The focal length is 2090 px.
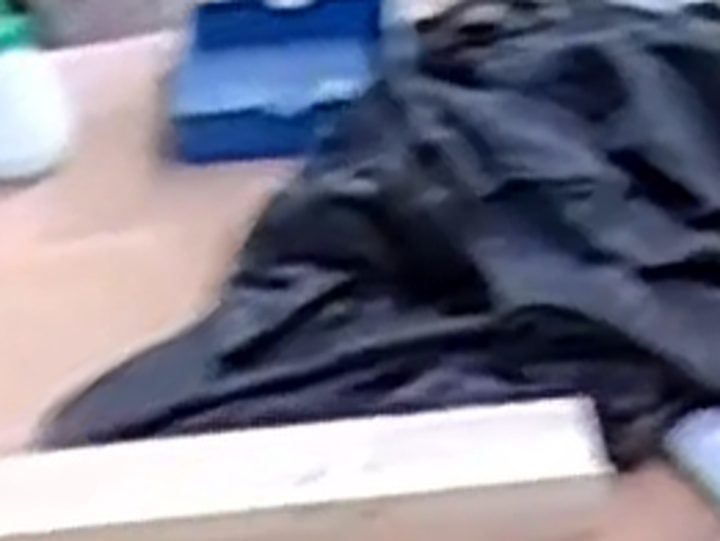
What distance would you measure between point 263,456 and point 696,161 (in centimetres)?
29.6

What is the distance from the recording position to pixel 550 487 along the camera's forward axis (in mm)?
971

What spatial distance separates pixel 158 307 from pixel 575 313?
0.232 metres

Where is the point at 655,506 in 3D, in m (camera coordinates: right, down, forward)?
(0.139, 0.111, 0.977)

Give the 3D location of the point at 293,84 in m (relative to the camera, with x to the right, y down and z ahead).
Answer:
(-0.040, -0.114, 1.294)

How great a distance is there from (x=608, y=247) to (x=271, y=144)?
0.281m

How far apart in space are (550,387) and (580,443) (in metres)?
0.038

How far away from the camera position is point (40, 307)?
1.136 meters

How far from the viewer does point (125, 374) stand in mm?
1093

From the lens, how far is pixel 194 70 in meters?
1.298

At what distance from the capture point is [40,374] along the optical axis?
43.35 inches

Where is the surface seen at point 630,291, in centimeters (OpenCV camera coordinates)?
(13.3, 1.0, 102.1)

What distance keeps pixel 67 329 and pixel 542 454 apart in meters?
0.284

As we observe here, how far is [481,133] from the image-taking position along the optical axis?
1117mm

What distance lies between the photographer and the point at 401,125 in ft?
3.725

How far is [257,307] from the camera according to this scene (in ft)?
3.591

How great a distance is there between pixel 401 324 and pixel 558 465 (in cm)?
13.0

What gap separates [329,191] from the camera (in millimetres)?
1118
